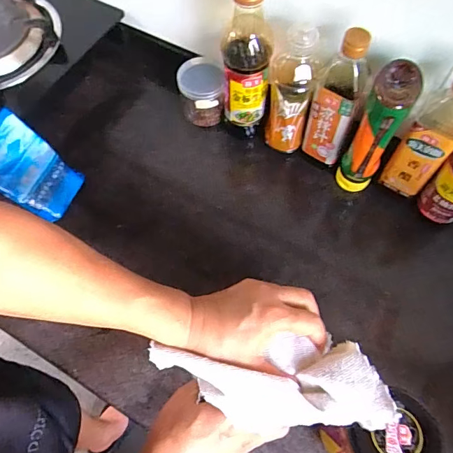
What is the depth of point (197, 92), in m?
0.669
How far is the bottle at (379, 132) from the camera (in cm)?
56.9
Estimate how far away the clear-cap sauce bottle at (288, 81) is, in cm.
60.5
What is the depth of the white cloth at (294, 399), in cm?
38.0
